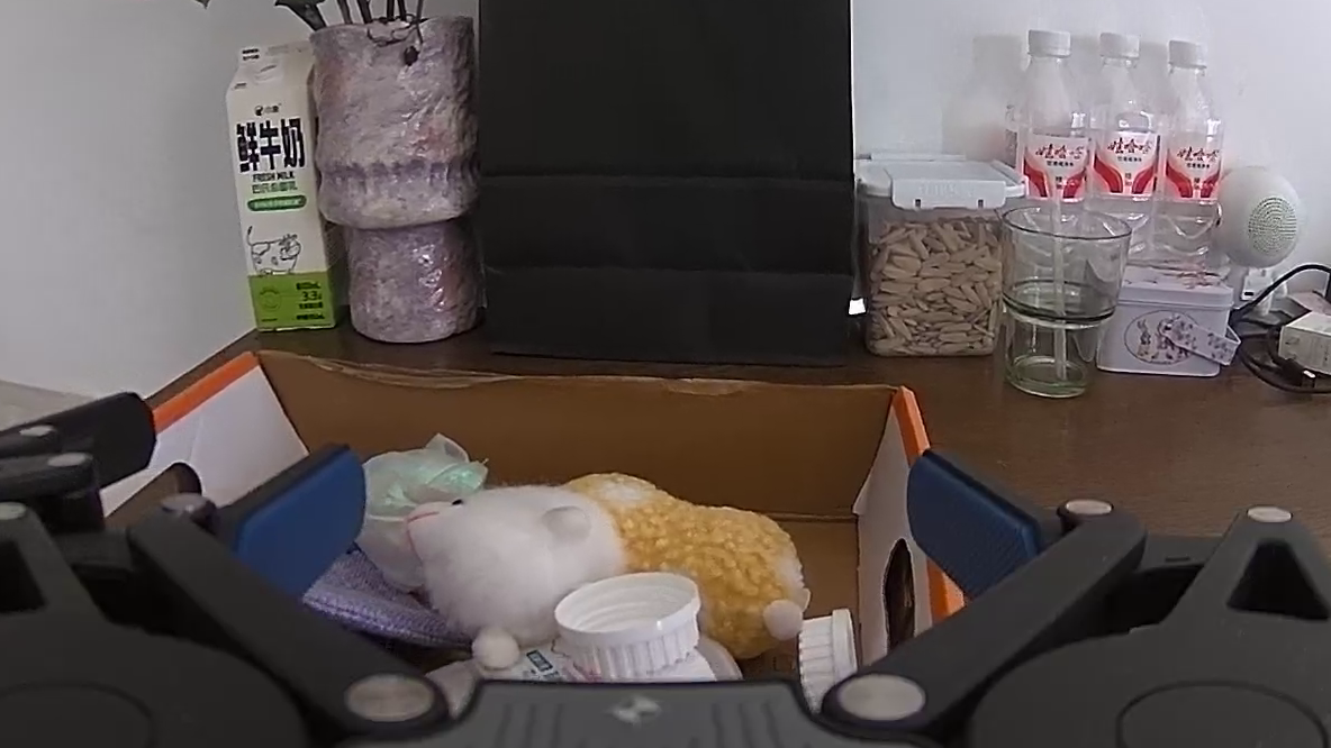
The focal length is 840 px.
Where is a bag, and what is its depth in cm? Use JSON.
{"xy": [666, 207], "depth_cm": 55.5}
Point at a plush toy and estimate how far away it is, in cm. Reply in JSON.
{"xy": [497, 552], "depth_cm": 23.4}
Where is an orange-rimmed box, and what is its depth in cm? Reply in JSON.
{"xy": [815, 455], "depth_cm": 36.4}
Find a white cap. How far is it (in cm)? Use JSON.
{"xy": [627, 627], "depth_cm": 21.0}
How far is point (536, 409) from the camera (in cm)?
38.5
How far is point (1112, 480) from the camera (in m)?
0.381
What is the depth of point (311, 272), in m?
0.641
